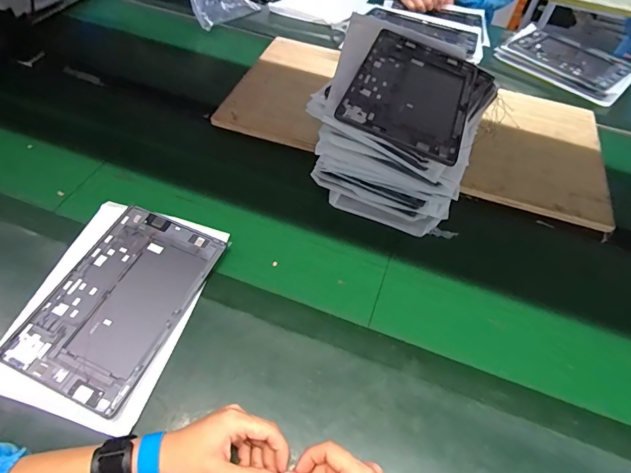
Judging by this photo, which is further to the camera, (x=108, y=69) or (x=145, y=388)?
(x=108, y=69)

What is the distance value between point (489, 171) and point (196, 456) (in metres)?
0.613

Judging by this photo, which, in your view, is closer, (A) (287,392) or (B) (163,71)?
(A) (287,392)

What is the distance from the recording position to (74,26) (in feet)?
2.668

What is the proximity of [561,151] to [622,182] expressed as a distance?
58.8cm

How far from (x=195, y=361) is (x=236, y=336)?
0.055m

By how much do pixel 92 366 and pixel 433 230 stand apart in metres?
0.507

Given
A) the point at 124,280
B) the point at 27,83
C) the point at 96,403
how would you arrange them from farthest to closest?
the point at 27,83, the point at 124,280, the point at 96,403

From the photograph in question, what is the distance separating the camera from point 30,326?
18.91 inches

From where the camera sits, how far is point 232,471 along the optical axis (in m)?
0.370

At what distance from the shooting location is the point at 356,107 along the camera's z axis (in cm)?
52.9

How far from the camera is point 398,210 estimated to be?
625 millimetres

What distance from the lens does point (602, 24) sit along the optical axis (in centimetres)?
215.1

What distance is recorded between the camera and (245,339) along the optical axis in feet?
1.631

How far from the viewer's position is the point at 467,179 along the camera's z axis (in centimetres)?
68.7

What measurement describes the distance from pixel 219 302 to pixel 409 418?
27.0 cm

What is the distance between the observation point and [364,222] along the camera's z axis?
0.822 m

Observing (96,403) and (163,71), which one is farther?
(163,71)

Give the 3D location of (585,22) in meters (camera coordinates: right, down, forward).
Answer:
(1.467, -1.163, 2.182)

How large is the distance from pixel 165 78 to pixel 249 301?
0.811 m

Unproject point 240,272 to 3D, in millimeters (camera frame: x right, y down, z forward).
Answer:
(-103, 50, 552)

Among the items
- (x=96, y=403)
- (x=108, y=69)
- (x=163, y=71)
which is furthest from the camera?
(x=163, y=71)

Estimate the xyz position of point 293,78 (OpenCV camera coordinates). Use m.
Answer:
(-0.046, -0.324, 0.821)
